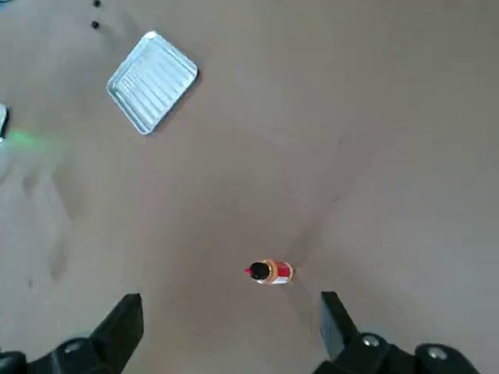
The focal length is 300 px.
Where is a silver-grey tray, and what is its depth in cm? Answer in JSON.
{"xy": [157, 74], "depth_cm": 73.5}
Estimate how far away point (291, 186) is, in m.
0.505
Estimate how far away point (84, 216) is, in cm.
72.4
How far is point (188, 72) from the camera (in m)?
0.683
